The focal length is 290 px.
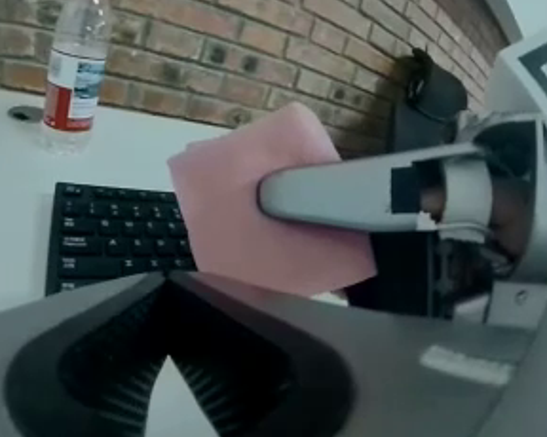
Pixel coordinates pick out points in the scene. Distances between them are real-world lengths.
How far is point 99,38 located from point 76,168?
15.2 centimetres

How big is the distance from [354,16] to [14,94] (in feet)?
2.532

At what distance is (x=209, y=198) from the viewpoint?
16.2 centimetres

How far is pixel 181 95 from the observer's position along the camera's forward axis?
50.6 cm

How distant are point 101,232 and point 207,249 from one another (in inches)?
3.70

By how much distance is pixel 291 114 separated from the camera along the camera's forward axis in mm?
165

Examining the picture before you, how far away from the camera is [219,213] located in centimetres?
16.2

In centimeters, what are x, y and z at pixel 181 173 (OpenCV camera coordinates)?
(-5.3, -2.5, 16.3)

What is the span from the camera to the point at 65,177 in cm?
24.8

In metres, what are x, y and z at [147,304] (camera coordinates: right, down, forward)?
(-0.040, 0.031, 0.092)

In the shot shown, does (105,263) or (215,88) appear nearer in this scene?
(105,263)

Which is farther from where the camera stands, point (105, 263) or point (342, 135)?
point (342, 135)

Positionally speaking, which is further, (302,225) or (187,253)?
(187,253)

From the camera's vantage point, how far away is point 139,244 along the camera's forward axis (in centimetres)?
20.3

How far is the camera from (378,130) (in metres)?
0.924

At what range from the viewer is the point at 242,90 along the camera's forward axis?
22.63 inches

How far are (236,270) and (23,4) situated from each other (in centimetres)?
50.4

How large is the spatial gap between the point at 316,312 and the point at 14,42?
543 mm

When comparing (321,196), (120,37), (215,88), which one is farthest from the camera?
(215,88)

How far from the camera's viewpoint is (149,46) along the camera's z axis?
410 millimetres

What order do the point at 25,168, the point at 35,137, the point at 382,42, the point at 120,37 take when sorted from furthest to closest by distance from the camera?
the point at 382,42 → the point at 120,37 → the point at 35,137 → the point at 25,168

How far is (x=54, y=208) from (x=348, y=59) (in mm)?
739

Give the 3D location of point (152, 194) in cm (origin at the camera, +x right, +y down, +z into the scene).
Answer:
(-10.9, -1.9, 25.1)
